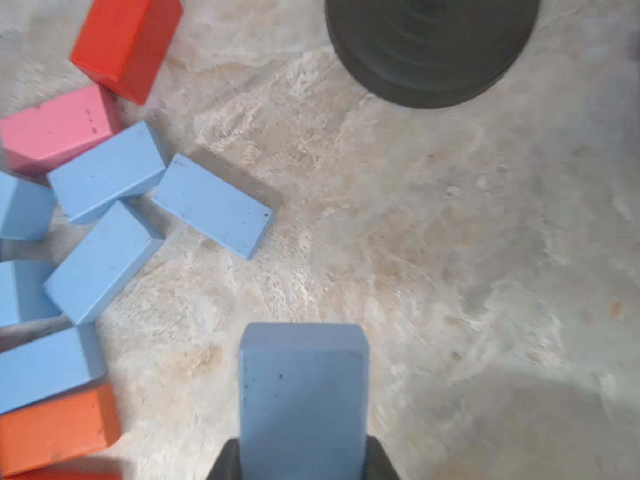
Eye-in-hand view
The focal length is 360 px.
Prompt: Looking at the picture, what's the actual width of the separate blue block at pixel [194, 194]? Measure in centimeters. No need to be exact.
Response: That'd be about 3 centimeters.

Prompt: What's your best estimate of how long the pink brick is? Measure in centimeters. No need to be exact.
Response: Maybe 7 centimeters.

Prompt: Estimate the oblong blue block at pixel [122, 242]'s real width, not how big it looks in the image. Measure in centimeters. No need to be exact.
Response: roughly 3 centimeters

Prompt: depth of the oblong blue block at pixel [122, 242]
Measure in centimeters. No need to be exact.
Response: Close to 20 centimeters.

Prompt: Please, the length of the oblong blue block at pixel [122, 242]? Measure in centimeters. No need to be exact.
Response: It's about 6 centimeters long.

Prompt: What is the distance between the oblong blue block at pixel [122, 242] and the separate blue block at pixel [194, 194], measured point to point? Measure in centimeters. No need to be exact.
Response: The distance is about 5 centimeters.

